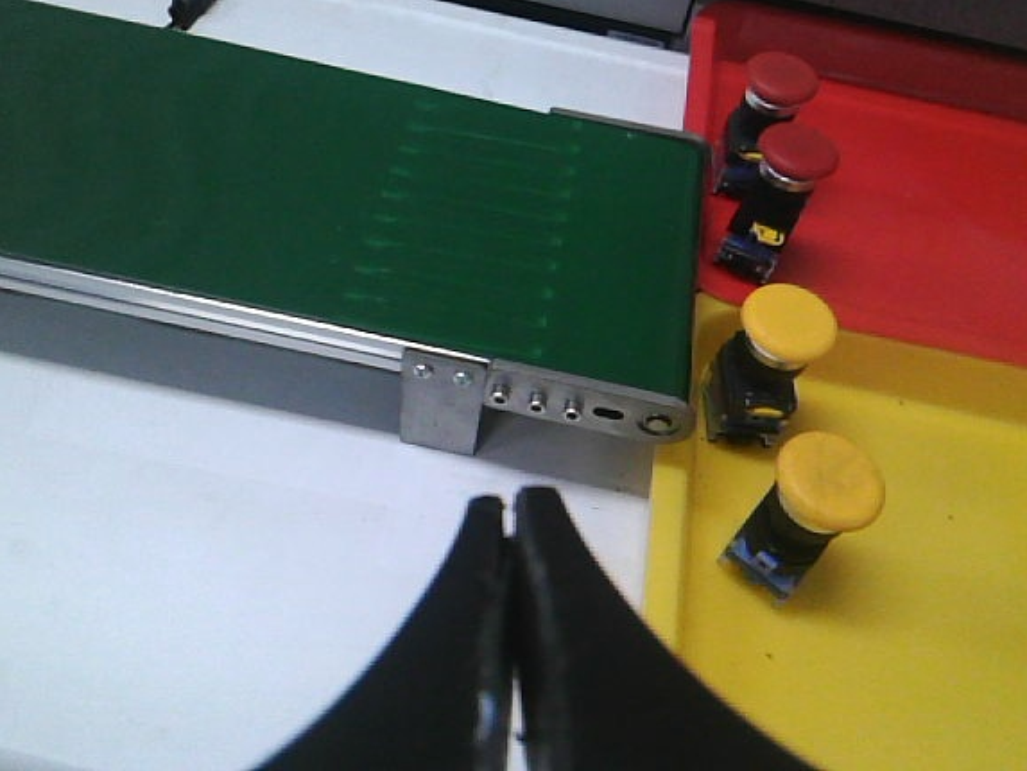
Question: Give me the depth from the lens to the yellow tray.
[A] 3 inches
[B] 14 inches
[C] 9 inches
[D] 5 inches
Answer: [B]

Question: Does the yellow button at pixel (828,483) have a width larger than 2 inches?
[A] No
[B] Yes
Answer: [A]

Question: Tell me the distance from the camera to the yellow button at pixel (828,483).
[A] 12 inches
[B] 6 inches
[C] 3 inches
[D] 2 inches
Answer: [A]

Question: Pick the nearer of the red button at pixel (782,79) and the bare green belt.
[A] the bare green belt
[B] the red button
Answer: [A]

